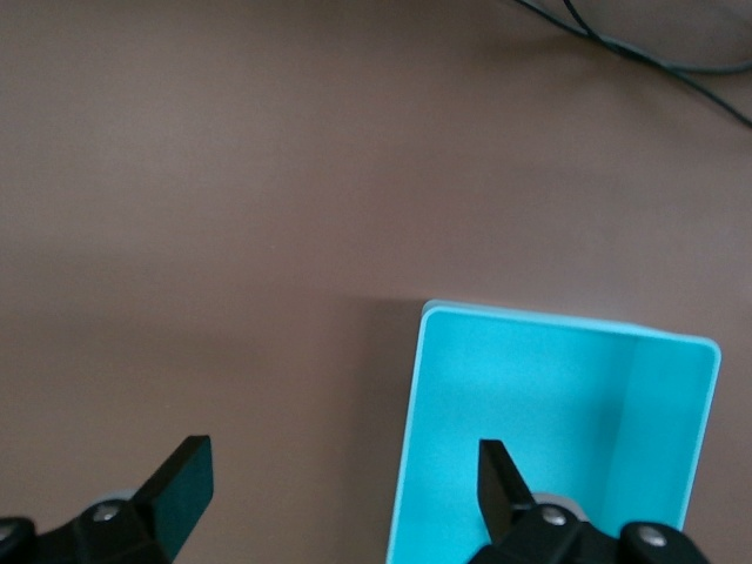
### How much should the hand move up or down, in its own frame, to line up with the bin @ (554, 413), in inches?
Move the gripper 4.2 inches down.

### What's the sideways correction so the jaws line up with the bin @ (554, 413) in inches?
My estimate is 7.6 inches to the right.

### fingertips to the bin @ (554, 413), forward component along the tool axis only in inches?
11.3 inches ahead.

